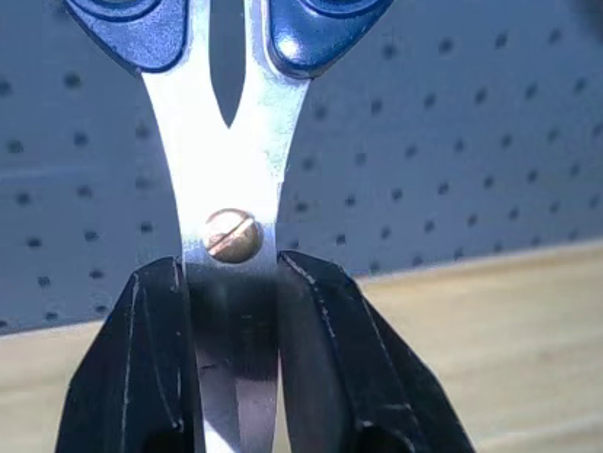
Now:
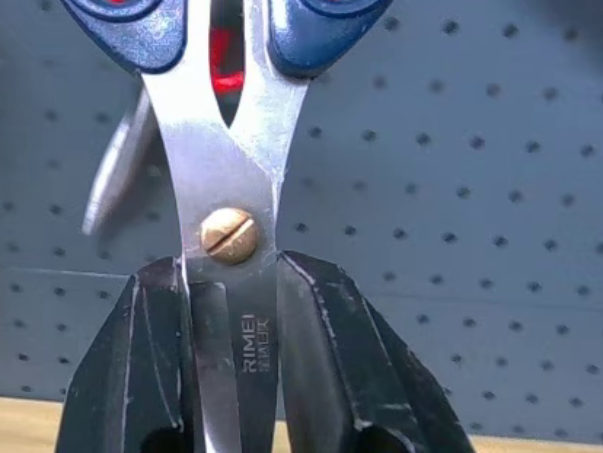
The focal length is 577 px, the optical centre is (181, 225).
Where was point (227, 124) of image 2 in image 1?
moved
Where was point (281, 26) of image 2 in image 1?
moved
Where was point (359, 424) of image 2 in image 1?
on the gripper
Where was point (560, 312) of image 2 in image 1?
[413, 132]
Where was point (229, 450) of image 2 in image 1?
moved
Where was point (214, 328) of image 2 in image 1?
moved
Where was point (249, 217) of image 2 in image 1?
moved
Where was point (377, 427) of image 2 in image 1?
on the gripper
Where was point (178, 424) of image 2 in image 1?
on the gripper
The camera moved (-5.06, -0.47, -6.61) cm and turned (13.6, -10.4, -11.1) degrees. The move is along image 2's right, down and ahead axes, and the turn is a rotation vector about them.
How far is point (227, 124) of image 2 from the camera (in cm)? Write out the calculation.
Same point in image 1: it moved, so can't triangulate
Depth ≈ 9.5 cm
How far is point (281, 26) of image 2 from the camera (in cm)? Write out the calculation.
Same point in image 1: it moved, so can't triangulate
Depth ≈ 9.2 cm
